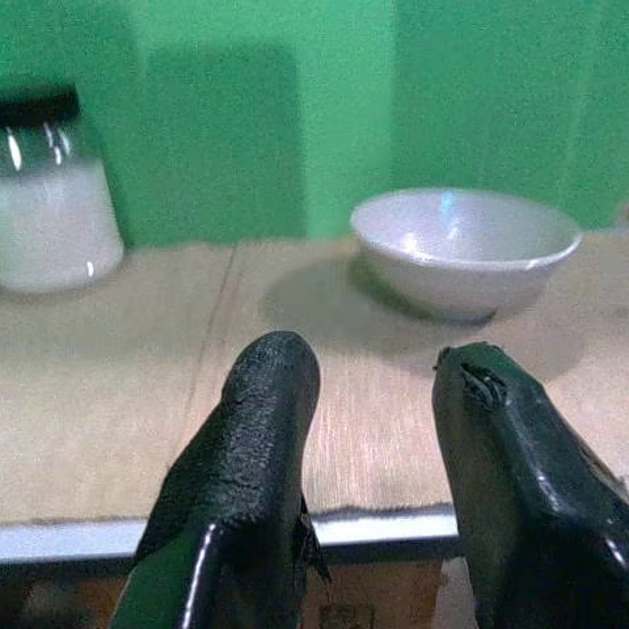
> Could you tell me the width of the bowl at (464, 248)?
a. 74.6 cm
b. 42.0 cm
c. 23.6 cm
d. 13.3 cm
d
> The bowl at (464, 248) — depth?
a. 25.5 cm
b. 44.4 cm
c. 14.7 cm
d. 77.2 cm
b
